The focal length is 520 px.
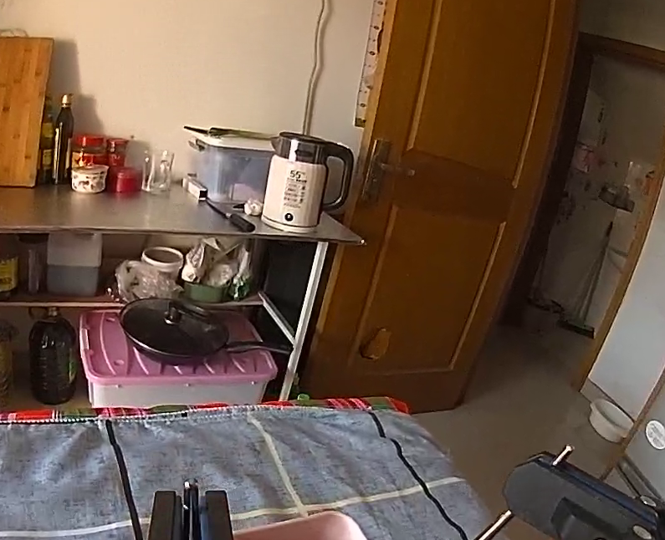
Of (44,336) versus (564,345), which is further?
(564,345)

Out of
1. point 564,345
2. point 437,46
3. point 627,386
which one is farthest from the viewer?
point 564,345

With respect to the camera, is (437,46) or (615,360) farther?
(615,360)

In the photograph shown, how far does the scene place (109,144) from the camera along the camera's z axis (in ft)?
4.486

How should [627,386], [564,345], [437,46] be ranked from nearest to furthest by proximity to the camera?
[437,46] → [627,386] → [564,345]

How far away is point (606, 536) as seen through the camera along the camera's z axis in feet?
0.391

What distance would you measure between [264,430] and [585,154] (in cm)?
351.2

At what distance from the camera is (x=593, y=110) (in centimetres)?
319.3

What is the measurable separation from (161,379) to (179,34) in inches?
39.89

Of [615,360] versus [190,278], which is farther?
[615,360]

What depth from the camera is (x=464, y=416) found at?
2.100m

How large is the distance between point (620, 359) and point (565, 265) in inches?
44.08

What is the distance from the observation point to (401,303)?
172.0 centimetres

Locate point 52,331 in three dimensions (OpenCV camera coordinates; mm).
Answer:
(-853, 170, 1404)

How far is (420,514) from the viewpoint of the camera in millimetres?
510

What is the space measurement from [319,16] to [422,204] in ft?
2.275

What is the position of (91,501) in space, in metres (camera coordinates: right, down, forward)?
(-0.213, 0.208, 0.393)

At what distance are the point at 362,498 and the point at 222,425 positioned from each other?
0.177 meters

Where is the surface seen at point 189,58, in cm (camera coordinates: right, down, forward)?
(-38.6, -65.7, 142.9)

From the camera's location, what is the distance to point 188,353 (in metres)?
1.287

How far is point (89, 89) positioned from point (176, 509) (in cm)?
150.2

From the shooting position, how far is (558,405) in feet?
8.221

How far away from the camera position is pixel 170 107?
145.6 centimetres
